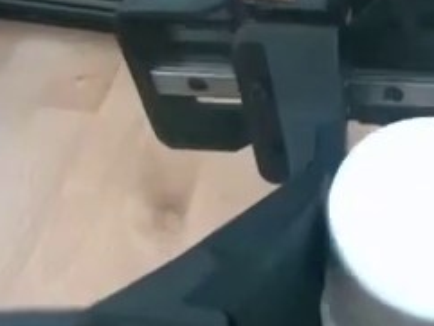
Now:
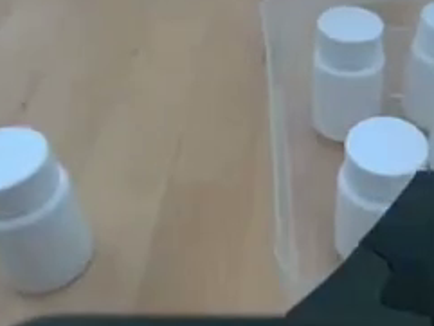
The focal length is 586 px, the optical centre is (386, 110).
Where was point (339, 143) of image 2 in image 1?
out of view
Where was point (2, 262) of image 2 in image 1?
out of view
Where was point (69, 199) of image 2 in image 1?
out of view
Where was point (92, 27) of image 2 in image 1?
out of view
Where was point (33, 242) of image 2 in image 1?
out of view
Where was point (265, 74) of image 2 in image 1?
out of view
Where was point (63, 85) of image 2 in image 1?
out of view
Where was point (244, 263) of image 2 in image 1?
out of view
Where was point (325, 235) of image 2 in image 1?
out of view
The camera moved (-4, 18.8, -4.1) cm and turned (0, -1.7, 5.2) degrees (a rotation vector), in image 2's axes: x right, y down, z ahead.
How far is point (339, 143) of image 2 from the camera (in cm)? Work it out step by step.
In image 1: out of view, so can't triangulate
Depth by eye ~ 35.1 cm
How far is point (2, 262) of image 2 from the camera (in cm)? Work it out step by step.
In image 1: out of view, so can't triangulate
Depth by eye ~ 24.1 cm
